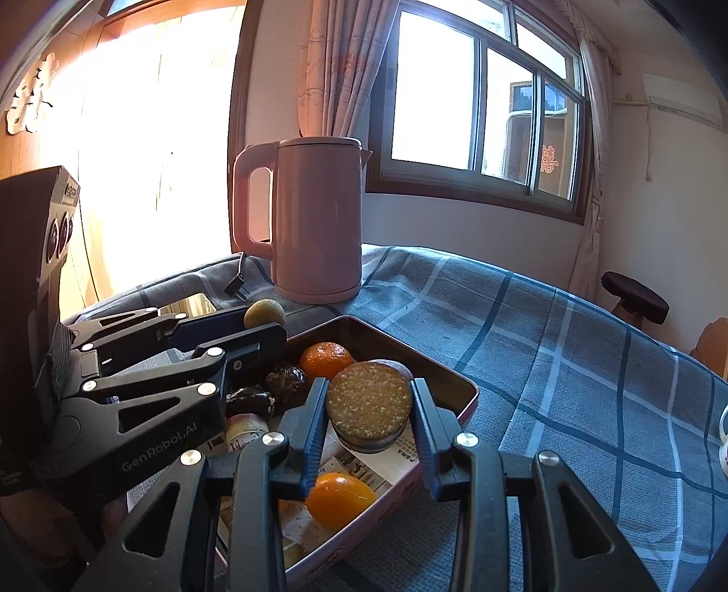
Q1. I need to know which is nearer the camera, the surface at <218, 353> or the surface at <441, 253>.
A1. surface at <218, 353>

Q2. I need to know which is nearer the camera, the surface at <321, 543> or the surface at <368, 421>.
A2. surface at <368, 421>

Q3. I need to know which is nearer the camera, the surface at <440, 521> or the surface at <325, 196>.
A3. surface at <440, 521>

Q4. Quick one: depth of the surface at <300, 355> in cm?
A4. 24.7

